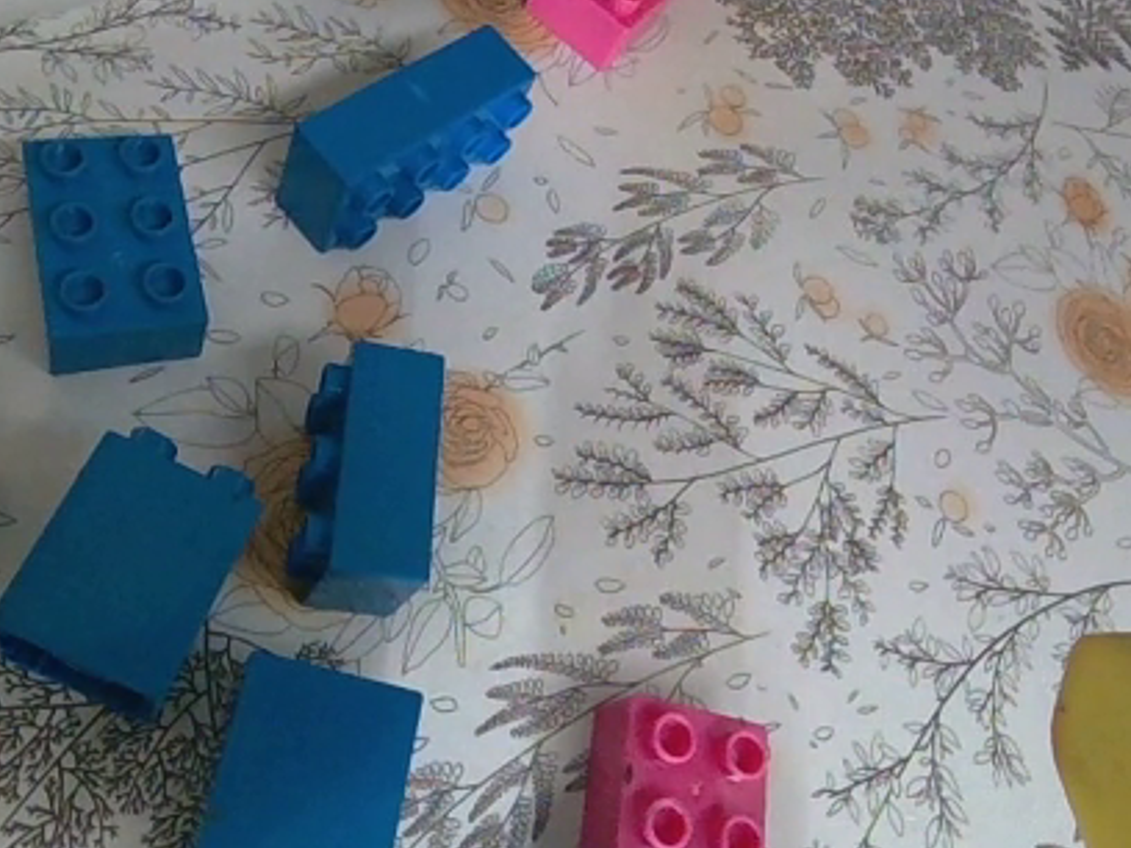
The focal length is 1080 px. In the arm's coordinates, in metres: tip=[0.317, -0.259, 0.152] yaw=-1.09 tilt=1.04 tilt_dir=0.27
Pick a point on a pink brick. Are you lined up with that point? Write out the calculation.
Pink brick: at (674, 774)
Spot straight below the gripper: (311, 827)
Error right in the image ≈ 0.073 m
Error up in the image ≈ 0.012 m
Image right, in the arm's axes = (cos(yaw), sin(yaw)) = (cos(-1.09), sin(-1.09)) = (0.462, -0.887)
Image up, in the arm's axes = (-sin(yaw), cos(yaw)) = (0.887, 0.462)
Move = error right · image right + error up · image up = 0.073 · (0.462, -0.887) + 0.012 · (0.887, 0.462) = (0.044, -0.059) m
Goal = tip + move = (0.317, -0.259) + (0.044, -0.059) = (0.361, -0.318) m
Distance to move = √(0.044² + (-0.059)²) = 0.074 m
Lined up (within 0.02 m)? 0.074 ≥ 0.02, so no
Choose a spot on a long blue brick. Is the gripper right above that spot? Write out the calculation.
Long blue brick: at (411, 137)
Spot straight below the gripper: (311, 827)
Error right in the image ≈ 0.011 m
Error up in the image ≈ 0.143 m
Image right, in the arm's axes = (cos(yaw), sin(yaw)) = (cos(-1.09), sin(-1.09)) = (0.462, -0.887)
Image up, in the arm's axes = (-sin(yaw), cos(yaw)) = (0.887, 0.462)
Move = error right · image right + error up · image up = 0.011 · (0.462, -0.887) + 0.143 · (0.887, 0.462) = (0.132, 0.056) m
Goal = tip + move = (0.317, -0.259) + (0.132, 0.056) = (0.449, -0.203) m
Distance to move = √(0.132² + 0.056²) = 0.143 m
Lined up (within 0.02 m)? 0.143 ≥ 0.02, so no
